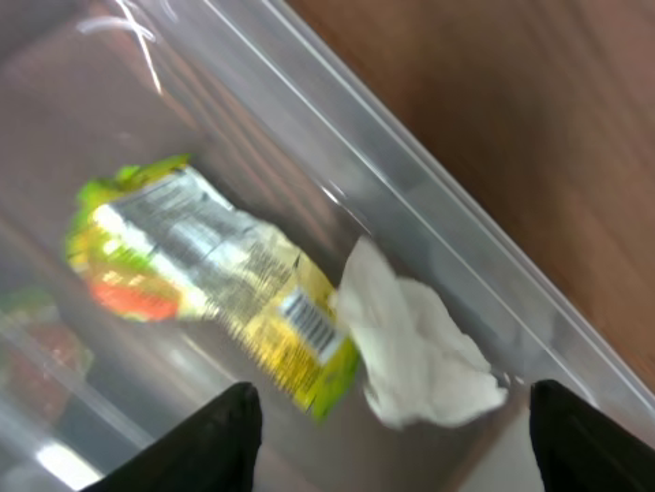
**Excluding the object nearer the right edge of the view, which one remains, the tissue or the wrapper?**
The wrapper.

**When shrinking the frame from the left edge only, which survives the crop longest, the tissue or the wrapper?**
The tissue.

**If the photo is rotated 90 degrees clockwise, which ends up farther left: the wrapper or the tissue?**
The tissue.

